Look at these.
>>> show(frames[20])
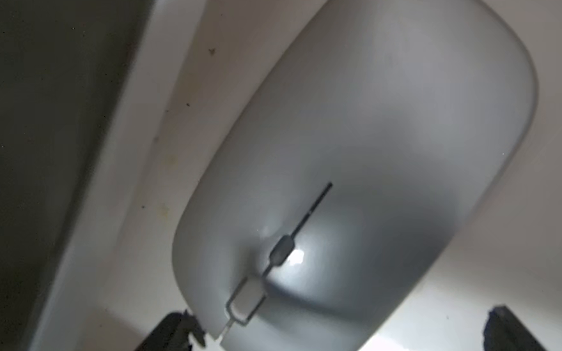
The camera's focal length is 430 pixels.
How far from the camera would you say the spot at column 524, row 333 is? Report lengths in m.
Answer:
0.082
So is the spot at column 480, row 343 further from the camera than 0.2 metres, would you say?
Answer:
nope
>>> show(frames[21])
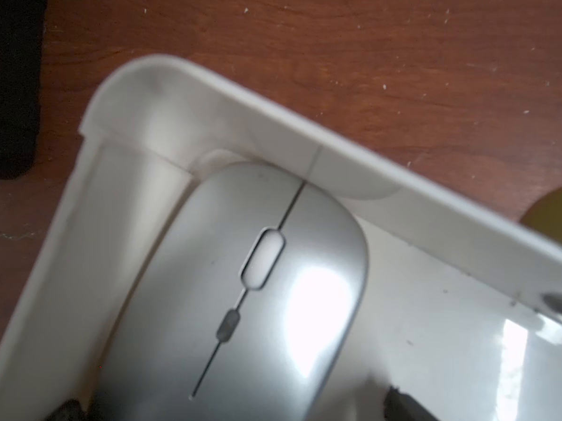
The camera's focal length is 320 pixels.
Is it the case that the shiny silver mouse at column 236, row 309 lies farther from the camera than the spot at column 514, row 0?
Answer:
nope
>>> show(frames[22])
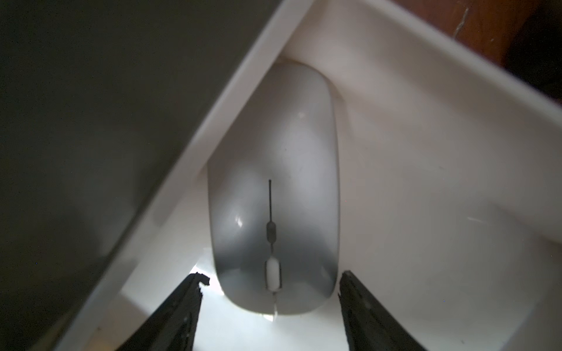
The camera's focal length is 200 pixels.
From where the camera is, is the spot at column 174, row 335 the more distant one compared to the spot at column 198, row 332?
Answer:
nope
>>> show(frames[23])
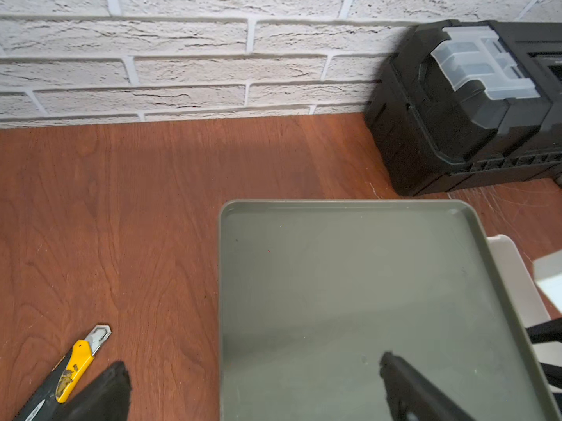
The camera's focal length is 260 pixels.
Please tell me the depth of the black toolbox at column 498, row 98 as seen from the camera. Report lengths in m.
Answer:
0.359
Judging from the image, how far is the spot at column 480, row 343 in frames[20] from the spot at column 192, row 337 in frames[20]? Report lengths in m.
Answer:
0.102
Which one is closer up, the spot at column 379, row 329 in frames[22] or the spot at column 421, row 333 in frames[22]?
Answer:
spot at column 379, row 329 in frames[22]
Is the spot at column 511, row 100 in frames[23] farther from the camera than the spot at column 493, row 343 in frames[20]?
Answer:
yep
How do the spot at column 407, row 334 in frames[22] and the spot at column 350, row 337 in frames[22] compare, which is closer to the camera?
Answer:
spot at column 407, row 334 in frames[22]
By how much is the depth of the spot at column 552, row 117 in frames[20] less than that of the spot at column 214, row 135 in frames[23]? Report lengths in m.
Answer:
0.357
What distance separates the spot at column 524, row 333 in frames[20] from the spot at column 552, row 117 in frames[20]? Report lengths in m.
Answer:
0.068
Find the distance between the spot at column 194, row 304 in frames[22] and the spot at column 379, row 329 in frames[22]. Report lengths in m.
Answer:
0.074
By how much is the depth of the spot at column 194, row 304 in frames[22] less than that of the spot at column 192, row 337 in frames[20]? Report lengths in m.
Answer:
0.084
